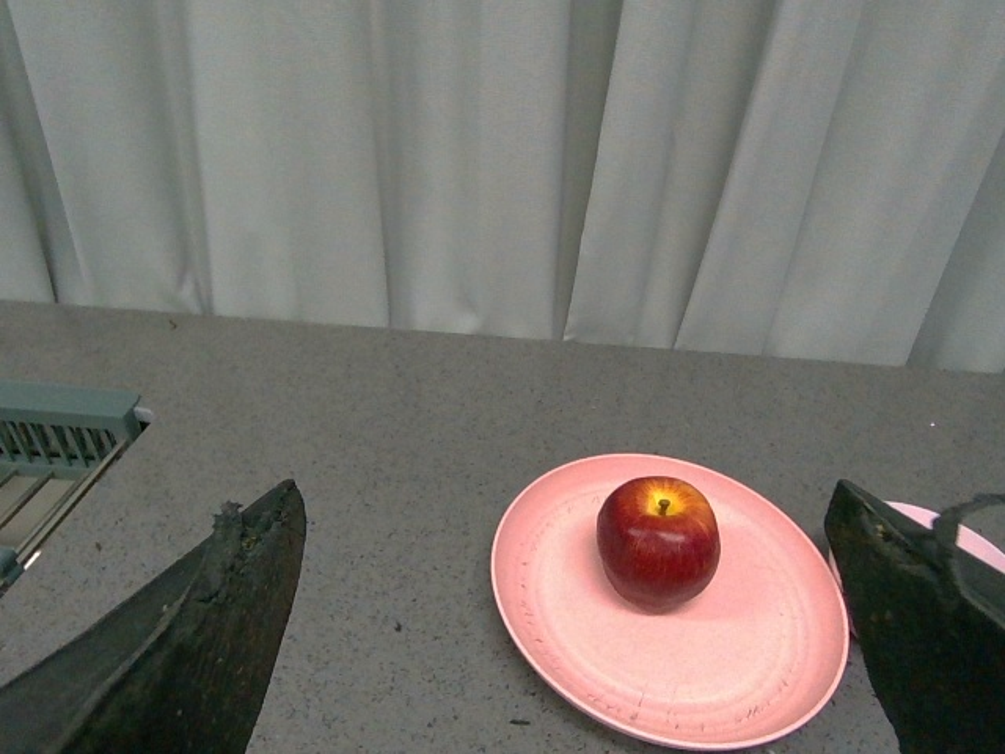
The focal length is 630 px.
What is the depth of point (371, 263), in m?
0.682
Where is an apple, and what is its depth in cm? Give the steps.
Position in the image: (657, 530)
Edges: (658, 476), (658, 611)
Apparent span = 611 - 476 = 135 px
Physical span ~ 8.5 cm
Depth = focal length * physical span / apparent span = 630 * 8.5 / 135 = 39.7 cm
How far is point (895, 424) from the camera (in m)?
0.620
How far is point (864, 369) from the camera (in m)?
0.707
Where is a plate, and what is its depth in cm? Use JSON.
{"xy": [719, 674], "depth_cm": 37.4}
